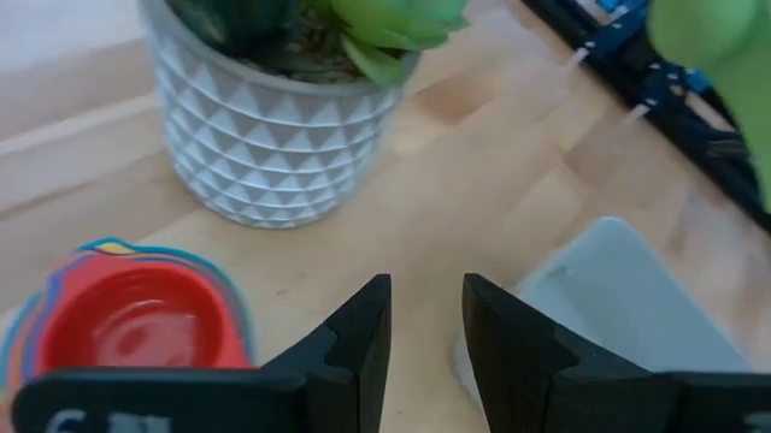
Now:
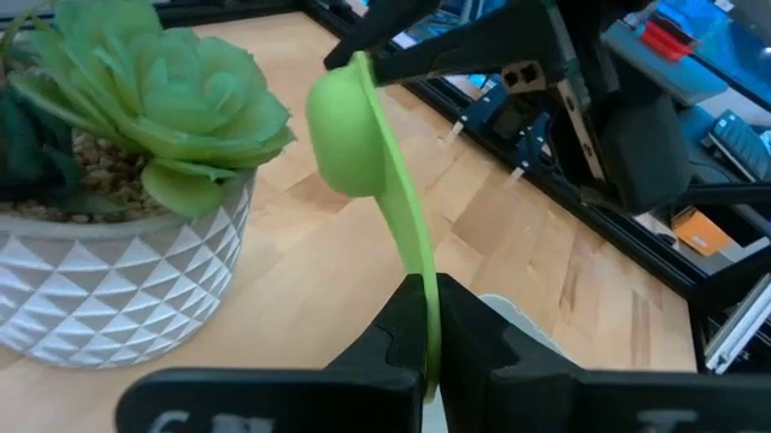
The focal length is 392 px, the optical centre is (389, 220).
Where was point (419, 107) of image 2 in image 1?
[539, 27]
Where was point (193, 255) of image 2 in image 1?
[361, 129]
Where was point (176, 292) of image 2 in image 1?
[336, 164]
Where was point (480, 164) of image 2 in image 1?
[598, 97]
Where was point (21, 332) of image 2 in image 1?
[214, 179]
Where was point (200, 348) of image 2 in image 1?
[332, 225]
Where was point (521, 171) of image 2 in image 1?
[645, 109]
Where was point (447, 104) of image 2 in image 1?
[571, 27]
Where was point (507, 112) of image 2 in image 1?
[640, 42]
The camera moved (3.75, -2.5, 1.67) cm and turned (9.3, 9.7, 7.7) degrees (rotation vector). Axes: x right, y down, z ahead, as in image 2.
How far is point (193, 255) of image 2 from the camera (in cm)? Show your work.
Match in image 1: (361, 129)
Lens distortion: small
Corrected for the turn = (361, 129) rotated by (-9.3, -9.7, -7.7) degrees = (286, 202)
Shift in x = 286 - 193 = 93 px
Pixels from centre = 286 - 389 = -103 px
Depth = (focal length * move right - pixels from centre * move ahead) / shift = (392 * 3.75 - (-103) * 1.67) / 93 = (1470 - (-172.01)) / 93 = 1642.01 / 93 = 17.7 cm
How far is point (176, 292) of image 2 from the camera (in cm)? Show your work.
Match in image 1: (336, 164)
Lens distortion: small
Corrected for the turn = (336, 164) rotated by (-9.3, -9.7, -7.7) degrees = (264, 239)
Shift in x = 264 - 176 = 88 px
Pixels from centre = 264 - 389 = -125 px
Depth = (focal length * move right - pixels from centre * move ahead) / shift = (392 * 3.75 - (-125) * 1.67) / 88 = (1470 - (-208.75)) / 88 = 1678.75 / 88 = 19.1 cm
